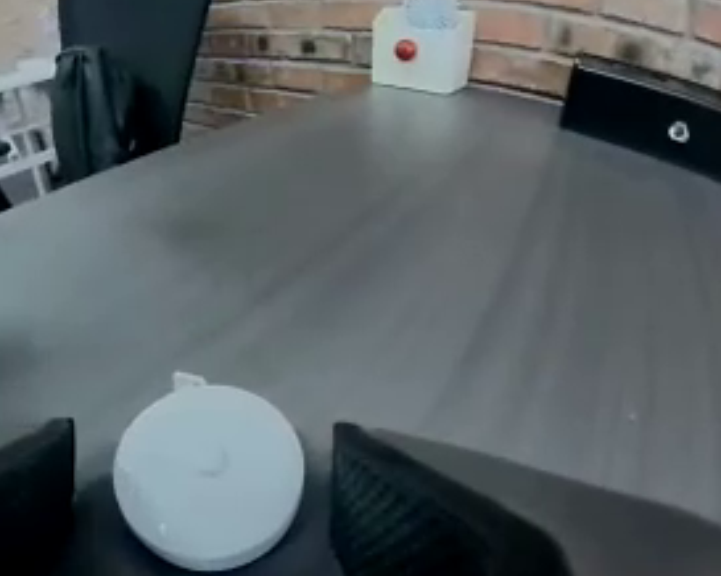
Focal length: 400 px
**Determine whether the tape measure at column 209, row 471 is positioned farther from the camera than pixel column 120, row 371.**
No.

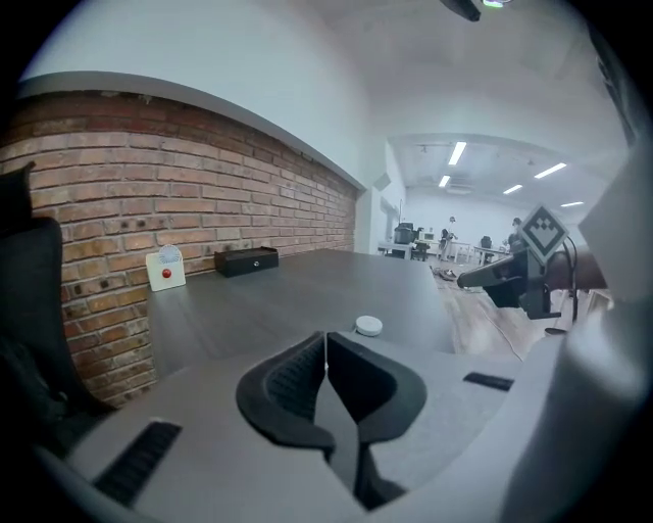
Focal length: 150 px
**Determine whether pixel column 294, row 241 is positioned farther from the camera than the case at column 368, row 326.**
Yes.

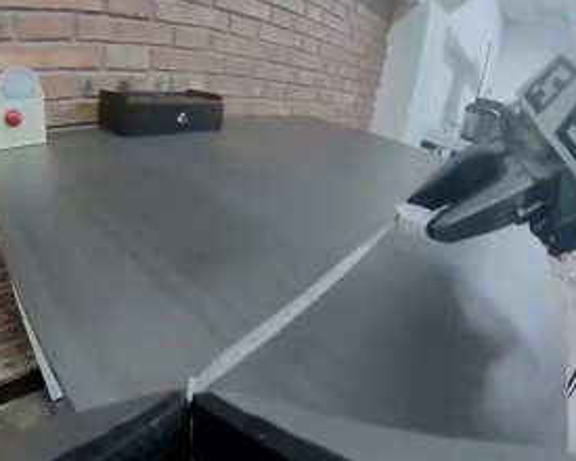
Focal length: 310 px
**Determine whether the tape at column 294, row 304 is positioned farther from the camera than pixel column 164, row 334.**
Yes.

